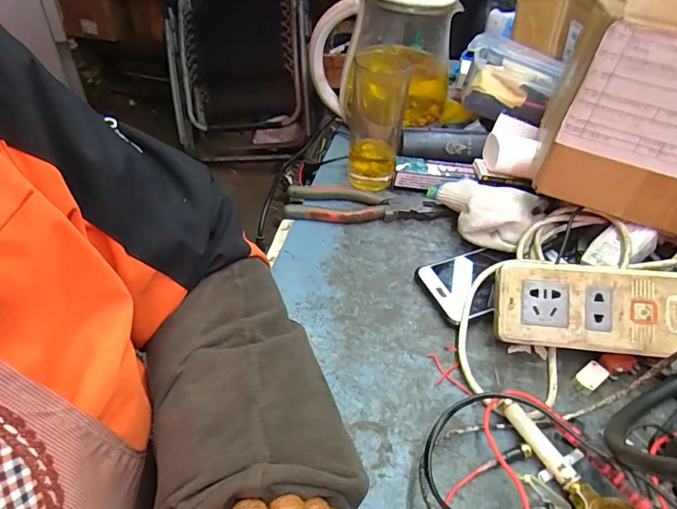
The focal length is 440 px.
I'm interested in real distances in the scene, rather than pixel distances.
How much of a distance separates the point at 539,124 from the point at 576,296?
298mm

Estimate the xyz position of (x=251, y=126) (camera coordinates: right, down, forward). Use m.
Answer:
(-0.394, -0.578, 2.002)

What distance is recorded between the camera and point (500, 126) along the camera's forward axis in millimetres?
547

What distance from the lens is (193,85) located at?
1863 millimetres

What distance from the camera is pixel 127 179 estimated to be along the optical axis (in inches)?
9.85

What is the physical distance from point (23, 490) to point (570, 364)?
0.391 m

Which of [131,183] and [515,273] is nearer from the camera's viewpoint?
[131,183]

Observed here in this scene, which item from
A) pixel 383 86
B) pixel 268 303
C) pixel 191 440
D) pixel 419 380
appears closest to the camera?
pixel 191 440

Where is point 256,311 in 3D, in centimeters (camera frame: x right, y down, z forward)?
(-5.7, 4.0, 30.7)

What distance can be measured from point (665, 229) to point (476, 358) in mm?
211

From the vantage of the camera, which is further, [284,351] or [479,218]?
[479,218]

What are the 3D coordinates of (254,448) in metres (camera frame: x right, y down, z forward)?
(-0.040, 0.093, 0.213)

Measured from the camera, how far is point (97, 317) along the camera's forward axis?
0.715 feet

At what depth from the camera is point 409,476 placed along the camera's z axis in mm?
309

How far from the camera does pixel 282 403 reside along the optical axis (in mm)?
242

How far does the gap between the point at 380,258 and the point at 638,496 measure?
0.283 m

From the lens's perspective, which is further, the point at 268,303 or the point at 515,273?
the point at 515,273

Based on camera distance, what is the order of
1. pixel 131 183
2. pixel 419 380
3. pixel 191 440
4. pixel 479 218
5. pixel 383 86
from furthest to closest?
pixel 383 86, pixel 479 218, pixel 419 380, pixel 131 183, pixel 191 440

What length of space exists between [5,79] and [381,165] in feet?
1.363

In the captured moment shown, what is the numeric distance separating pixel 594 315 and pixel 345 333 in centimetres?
20.7

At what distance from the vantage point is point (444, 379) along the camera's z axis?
0.366 m

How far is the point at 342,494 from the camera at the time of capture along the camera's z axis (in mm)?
225

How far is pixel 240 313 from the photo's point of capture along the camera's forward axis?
11.66 inches
